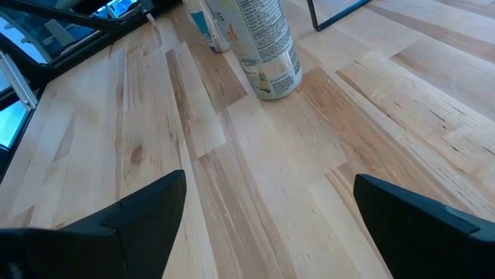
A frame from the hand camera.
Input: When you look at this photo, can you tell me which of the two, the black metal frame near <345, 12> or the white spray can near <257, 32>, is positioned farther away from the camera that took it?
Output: black metal frame
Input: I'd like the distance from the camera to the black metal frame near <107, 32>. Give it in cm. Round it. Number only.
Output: 62
